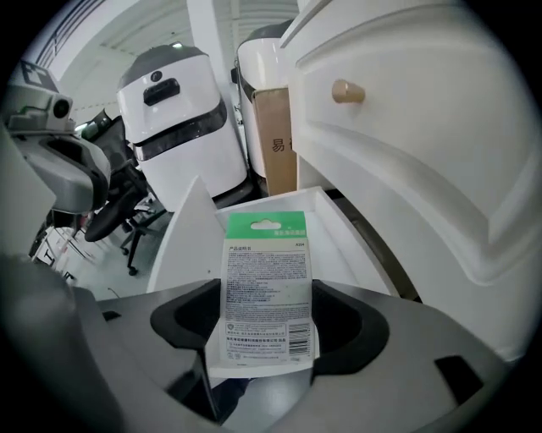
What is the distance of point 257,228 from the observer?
0.10 m

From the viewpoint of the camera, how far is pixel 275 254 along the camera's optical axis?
0.308 ft

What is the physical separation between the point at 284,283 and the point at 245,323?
39 mm

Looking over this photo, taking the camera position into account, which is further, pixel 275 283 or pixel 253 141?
pixel 253 141

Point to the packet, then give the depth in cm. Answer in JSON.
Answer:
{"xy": [267, 279], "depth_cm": 8.6}

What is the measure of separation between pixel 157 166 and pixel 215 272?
620mm

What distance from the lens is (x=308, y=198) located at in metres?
0.35

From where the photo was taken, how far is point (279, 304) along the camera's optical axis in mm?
79

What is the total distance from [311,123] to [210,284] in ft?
0.72

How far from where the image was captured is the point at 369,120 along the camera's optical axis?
7.0 cm

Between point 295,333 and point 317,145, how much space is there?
0.21 metres

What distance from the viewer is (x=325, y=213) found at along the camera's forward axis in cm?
32.0

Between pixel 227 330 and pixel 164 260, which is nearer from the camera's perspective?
pixel 227 330

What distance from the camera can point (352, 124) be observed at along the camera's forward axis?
0.288 feet

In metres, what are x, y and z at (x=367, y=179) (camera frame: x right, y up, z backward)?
(0.085, 0.034, -0.095)

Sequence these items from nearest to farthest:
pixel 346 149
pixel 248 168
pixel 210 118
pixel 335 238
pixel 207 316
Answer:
pixel 207 316 → pixel 346 149 → pixel 335 238 → pixel 210 118 → pixel 248 168

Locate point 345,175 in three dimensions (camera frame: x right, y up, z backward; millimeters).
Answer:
(80, 46, -122)

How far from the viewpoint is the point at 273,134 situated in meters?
0.34
